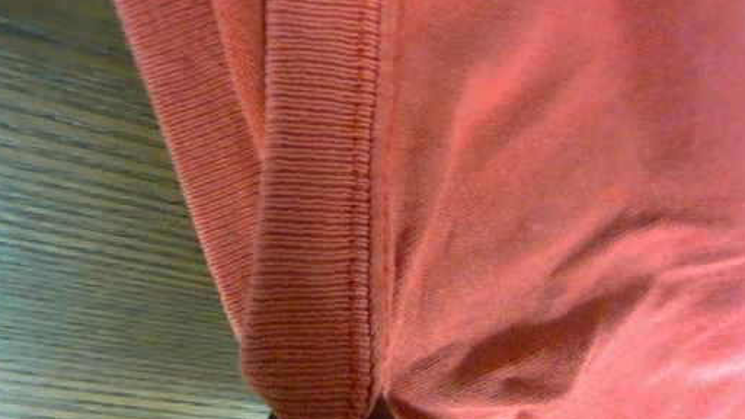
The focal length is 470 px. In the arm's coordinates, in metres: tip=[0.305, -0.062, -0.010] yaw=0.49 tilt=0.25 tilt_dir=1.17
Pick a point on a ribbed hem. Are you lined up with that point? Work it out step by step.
Ribbed hem: pixel (313, 282)
Spot straight below the gripper: (328, 382)
Error right in the picture ≈ -0.005 m
Error up in the picture ≈ 0.027 m
Picture right, in the arm's axes = (cos(yaw), sin(yaw)) = (cos(0.49), sin(0.49)) = (0.882, 0.471)
Picture up, in the arm's axes = (-sin(yaw), cos(yaw)) = (-0.471, 0.882)
Move = error right × picture right + error up × picture up = -0.005 × (0.882, 0.471) + 0.027 × (-0.471, 0.882) = (-0.017, 0.021) m
New position = tip + move = (0.305, -0.062) + (-0.017, 0.021) = (0.288, -0.041) m
Distance to move = √((-0.017)² + 0.021²) = 0.027 m
Lined up (within 0.02 m)? 0.027 ≥ 0.02, so no
